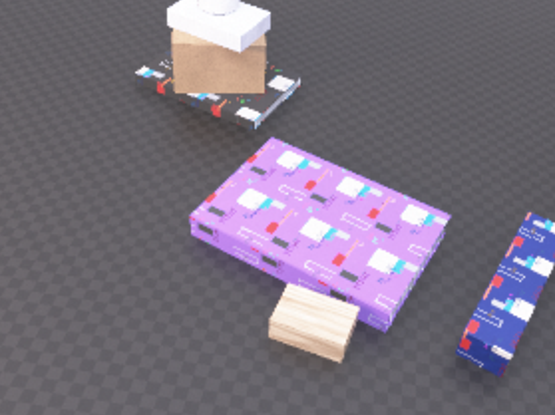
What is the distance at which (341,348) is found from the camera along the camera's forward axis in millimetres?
627

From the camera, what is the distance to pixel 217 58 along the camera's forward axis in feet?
2.842

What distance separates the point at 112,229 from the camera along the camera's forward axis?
748 millimetres

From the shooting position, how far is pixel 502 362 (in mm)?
623

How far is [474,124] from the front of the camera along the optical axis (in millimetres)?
912

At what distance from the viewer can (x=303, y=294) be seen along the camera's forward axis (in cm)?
66.2

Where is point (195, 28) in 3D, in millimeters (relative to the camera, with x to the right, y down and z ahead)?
(-99, -220, 853)

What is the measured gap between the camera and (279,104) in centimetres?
91.9

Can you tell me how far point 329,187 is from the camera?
2.516ft

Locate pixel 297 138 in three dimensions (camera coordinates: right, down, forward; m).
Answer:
(0.026, -0.088, 0.872)

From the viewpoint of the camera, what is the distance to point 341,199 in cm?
75.4

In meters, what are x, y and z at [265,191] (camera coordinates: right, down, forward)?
(-0.012, -0.018, 0.758)
